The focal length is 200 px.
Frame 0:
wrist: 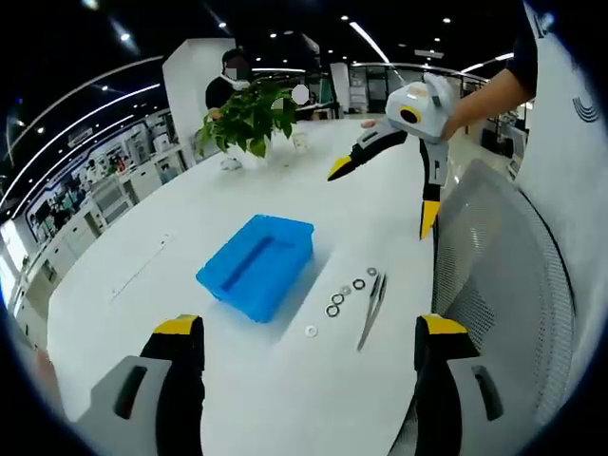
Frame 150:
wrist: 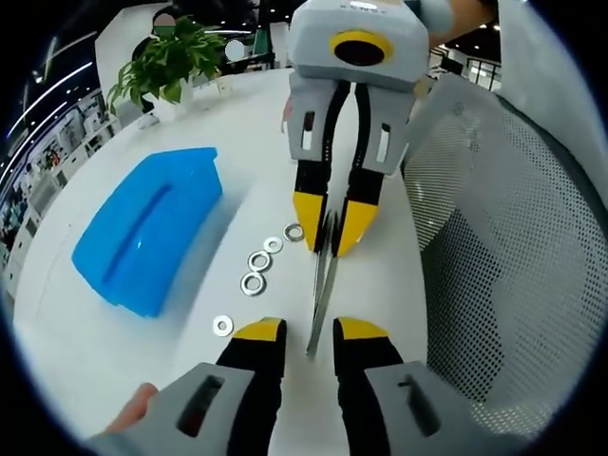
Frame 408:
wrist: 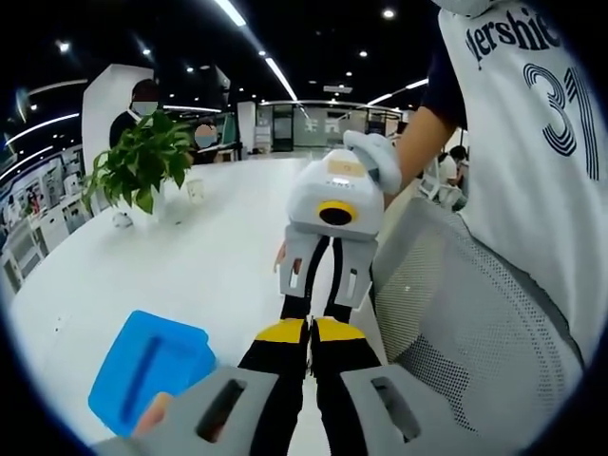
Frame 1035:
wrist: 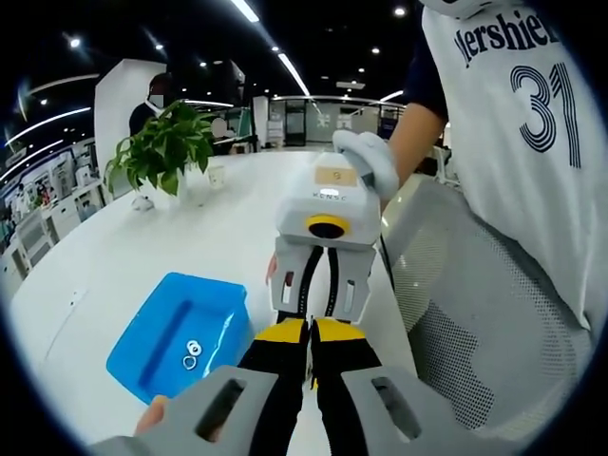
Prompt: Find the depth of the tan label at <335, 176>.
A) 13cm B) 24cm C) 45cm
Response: A)

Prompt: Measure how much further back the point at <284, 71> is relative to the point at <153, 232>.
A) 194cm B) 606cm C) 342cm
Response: C)

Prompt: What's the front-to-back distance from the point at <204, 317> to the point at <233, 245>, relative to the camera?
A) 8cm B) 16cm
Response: B)

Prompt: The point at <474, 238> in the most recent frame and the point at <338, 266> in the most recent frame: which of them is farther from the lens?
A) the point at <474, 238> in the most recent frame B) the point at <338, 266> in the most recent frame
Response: A)

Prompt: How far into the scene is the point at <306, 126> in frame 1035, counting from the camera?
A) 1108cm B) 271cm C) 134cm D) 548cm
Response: D)

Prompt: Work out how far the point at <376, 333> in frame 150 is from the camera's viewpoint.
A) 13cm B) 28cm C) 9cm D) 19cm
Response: C)

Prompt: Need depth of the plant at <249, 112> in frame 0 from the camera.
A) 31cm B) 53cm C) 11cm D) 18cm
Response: B)

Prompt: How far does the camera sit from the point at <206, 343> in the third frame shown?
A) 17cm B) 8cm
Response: A)

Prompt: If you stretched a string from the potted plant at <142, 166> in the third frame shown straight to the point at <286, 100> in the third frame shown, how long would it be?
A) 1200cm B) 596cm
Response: B)

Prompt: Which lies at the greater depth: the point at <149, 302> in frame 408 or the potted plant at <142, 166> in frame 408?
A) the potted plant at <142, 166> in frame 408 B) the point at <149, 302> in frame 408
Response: A)

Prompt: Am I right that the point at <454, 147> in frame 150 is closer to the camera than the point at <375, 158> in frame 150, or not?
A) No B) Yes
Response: A)

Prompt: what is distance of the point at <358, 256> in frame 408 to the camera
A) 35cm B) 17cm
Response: B)

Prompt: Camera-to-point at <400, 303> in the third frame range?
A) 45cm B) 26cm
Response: B)

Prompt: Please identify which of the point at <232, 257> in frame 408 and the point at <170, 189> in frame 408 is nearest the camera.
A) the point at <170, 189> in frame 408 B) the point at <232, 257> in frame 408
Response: B)

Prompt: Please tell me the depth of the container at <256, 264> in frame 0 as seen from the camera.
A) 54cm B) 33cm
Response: B)

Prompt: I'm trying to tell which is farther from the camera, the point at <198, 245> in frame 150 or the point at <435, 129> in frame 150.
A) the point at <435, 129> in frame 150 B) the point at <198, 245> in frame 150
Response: A)

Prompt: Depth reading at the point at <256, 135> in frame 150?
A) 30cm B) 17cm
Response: A)

